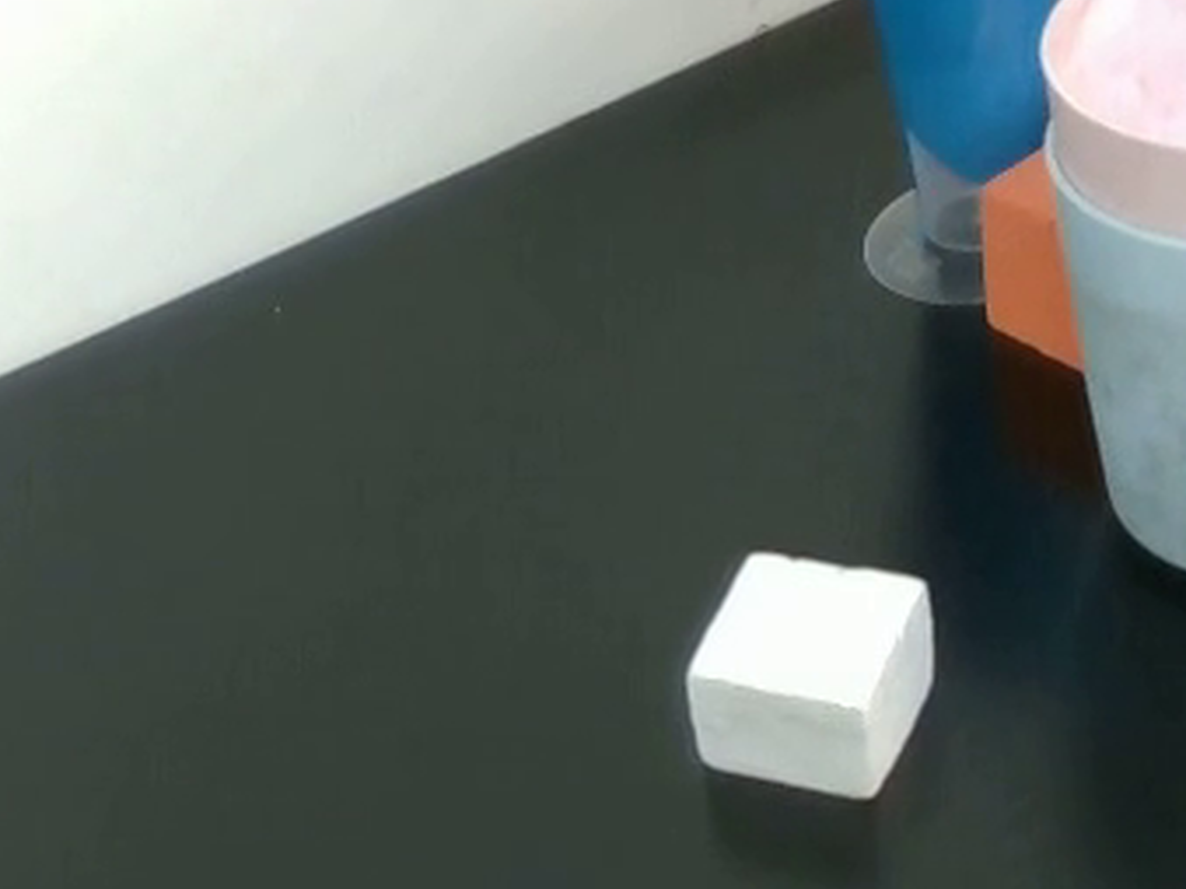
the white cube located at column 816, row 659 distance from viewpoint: 40 centimetres
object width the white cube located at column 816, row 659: 5 centimetres
